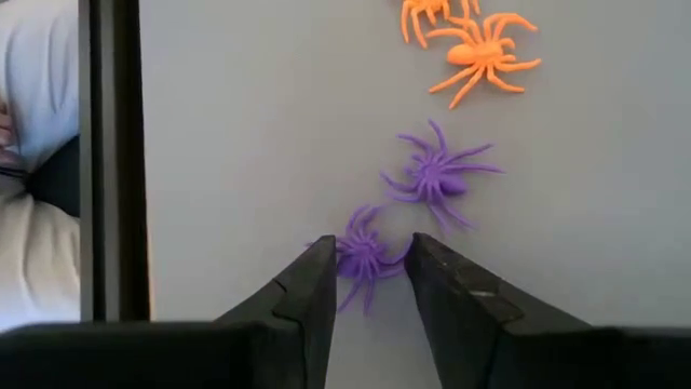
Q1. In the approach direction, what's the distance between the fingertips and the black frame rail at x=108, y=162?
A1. 26 millimeters

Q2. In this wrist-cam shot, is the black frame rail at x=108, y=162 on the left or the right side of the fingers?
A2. left

